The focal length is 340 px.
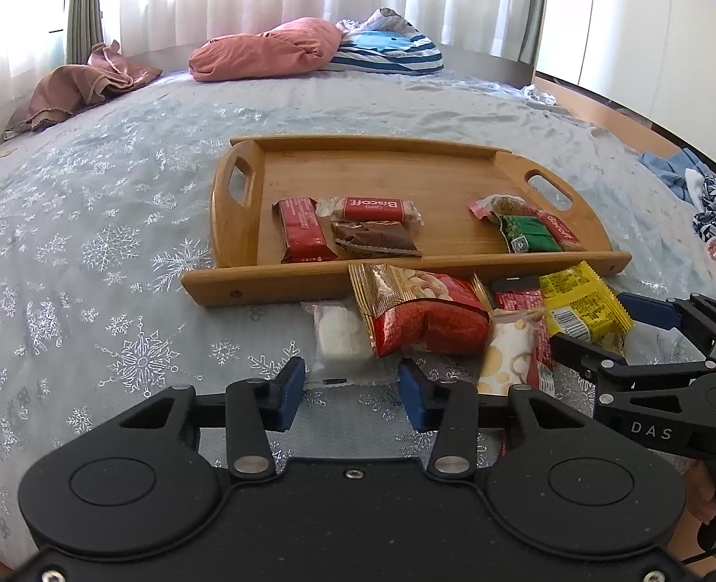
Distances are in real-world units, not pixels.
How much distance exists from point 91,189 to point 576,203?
1.783ft

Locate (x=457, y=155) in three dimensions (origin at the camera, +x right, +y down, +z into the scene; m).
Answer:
(0.132, -0.179, 0.416)

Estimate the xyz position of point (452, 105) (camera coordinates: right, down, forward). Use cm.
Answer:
(23.7, -46.2, 74.2)

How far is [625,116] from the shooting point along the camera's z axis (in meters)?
0.853

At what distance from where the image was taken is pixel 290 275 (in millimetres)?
189

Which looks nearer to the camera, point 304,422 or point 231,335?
point 304,422

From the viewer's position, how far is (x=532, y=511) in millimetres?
44

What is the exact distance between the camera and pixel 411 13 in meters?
1.222

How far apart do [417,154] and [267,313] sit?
0.301m

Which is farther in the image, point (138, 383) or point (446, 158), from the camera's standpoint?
point (446, 158)

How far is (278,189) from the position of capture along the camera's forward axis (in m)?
0.300

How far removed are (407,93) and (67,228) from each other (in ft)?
2.776

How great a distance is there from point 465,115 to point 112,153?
0.679 meters

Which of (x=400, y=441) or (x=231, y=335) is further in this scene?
(x=231, y=335)

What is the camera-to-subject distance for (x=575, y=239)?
0.280m

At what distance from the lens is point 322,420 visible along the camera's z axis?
0.494ft

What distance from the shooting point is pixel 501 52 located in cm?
136.8

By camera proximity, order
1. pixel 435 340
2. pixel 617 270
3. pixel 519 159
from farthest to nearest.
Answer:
pixel 519 159 > pixel 617 270 > pixel 435 340

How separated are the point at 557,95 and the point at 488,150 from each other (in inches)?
49.68

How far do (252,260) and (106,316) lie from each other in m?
0.107

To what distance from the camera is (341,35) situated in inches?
42.81

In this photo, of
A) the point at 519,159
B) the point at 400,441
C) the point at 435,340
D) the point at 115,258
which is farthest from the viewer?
the point at 519,159

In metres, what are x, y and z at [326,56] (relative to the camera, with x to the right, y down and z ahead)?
(-0.098, -0.753, 0.908)
